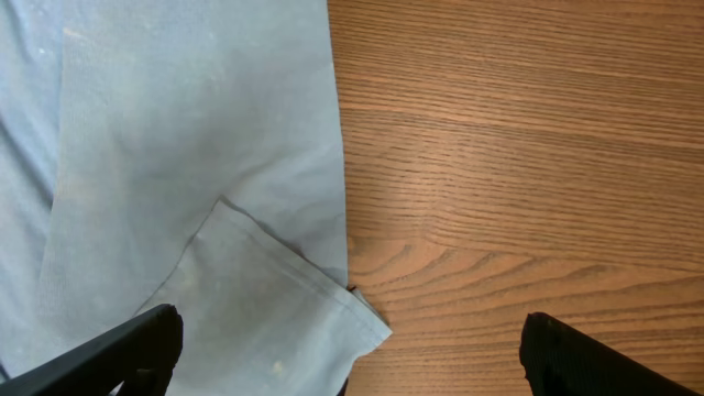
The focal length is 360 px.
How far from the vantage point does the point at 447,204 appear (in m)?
0.252

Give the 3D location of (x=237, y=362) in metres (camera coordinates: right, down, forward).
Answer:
(-0.080, 0.111, 0.242)

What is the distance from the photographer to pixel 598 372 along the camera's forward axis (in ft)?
0.220

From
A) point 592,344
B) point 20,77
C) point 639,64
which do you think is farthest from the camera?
point 639,64

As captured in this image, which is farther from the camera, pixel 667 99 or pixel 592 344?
pixel 667 99

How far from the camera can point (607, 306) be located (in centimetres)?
26.6

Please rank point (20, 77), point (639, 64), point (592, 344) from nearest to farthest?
point (592, 344) → point (20, 77) → point (639, 64)

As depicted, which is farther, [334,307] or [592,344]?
[334,307]

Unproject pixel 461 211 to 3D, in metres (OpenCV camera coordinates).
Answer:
(0.076, 0.009, 0.253)

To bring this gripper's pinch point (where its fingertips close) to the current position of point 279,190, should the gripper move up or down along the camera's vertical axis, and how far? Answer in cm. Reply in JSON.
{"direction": "up", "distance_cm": 3.9}

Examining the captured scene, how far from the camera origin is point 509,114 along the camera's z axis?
246 millimetres

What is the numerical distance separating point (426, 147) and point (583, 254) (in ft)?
0.466

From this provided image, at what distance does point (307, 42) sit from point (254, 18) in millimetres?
36

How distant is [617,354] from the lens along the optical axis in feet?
0.226

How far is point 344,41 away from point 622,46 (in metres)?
0.191

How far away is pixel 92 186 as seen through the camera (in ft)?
0.731

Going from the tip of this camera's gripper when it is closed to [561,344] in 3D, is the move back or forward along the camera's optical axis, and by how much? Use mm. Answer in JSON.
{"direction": "back", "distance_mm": 17}

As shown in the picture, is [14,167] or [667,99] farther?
[667,99]

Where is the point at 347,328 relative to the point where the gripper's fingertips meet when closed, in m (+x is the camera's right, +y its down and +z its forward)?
(-0.004, 0.056, 0.153)

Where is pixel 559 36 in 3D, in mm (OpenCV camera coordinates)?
(140, -111, 241)

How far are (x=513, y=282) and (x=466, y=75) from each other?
152 mm

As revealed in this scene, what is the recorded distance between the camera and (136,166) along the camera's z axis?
0.741ft

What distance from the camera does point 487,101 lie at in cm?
24.5

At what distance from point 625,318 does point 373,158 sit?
0.227 metres

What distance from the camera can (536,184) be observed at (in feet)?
0.830

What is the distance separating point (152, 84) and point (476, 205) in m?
0.229

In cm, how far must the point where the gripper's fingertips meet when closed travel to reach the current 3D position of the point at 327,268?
15.6
